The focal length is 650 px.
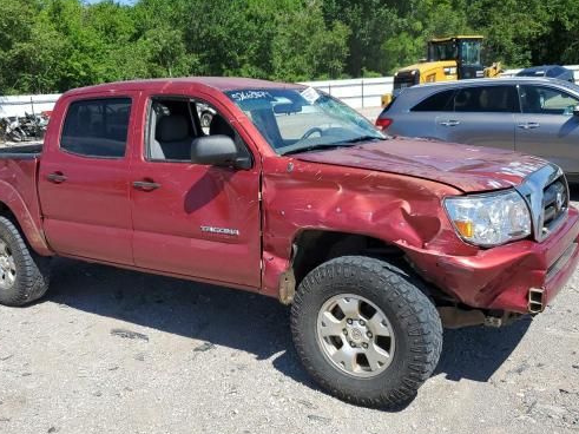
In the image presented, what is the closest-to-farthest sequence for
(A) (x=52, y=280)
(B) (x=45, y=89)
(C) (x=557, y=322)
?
(C) (x=557, y=322)
(A) (x=52, y=280)
(B) (x=45, y=89)

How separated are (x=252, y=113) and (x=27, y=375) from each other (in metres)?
2.30

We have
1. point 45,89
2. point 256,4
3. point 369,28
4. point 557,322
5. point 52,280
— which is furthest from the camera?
point 369,28

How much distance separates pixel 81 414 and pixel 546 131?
22.9ft

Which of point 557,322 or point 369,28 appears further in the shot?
point 369,28

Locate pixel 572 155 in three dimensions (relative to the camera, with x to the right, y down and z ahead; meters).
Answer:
(3.64, -0.80, 8.51)

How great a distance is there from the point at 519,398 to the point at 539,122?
572cm

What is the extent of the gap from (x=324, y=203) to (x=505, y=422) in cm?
151

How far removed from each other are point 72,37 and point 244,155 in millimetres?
38692

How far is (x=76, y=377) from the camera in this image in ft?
13.8

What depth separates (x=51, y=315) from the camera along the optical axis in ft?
17.8

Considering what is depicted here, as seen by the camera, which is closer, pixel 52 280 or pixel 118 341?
pixel 118 341

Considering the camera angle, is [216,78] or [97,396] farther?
[216,78]

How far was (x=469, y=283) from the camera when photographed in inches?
133

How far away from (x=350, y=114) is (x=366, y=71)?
5594cm

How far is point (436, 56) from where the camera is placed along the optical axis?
31613 mm

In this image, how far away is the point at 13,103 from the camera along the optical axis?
92.7 feet

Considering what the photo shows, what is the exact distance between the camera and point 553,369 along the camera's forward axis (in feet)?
13.4

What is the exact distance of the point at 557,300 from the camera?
5.23m

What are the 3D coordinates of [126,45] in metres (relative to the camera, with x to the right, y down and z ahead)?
(-10.69, -11.27, 42.38)

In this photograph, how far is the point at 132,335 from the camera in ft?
16.0

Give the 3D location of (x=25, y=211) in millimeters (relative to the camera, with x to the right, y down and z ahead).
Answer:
(-2168, -44, 5262)

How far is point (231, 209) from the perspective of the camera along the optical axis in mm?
4037
